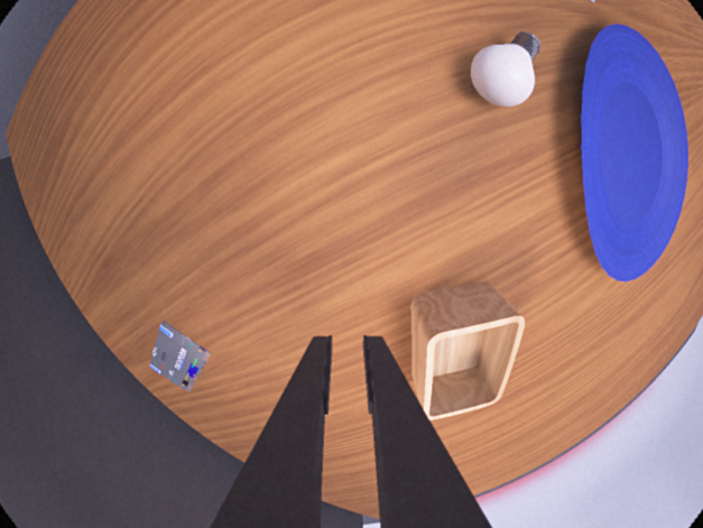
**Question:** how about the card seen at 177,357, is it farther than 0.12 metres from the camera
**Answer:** Yes.

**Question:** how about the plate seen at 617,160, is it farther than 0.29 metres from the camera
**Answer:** No.

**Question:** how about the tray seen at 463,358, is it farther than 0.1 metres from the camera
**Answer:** Yes.

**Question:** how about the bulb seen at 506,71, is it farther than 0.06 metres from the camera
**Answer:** Yes.

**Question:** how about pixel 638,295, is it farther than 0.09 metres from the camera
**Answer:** Yes.

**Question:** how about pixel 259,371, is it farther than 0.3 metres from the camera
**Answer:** No.

